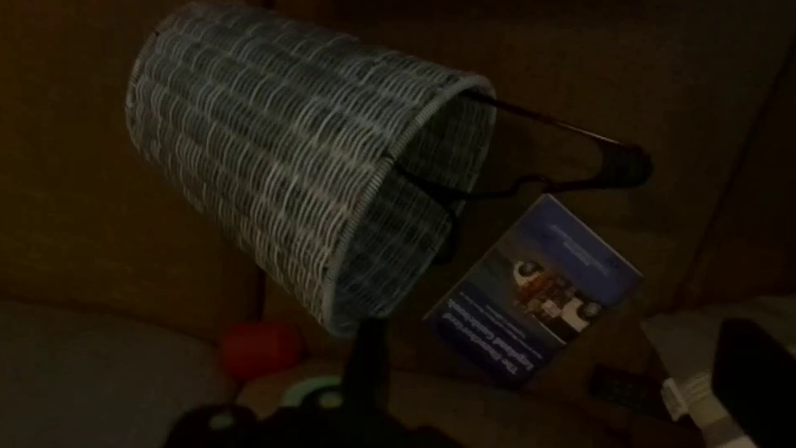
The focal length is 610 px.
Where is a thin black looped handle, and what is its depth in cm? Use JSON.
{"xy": [624, 166], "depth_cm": 60.7}
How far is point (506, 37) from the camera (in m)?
0.646
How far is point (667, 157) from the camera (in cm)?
66.1
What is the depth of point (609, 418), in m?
0.797
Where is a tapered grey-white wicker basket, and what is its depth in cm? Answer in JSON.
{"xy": [307, 156], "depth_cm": 50.2}
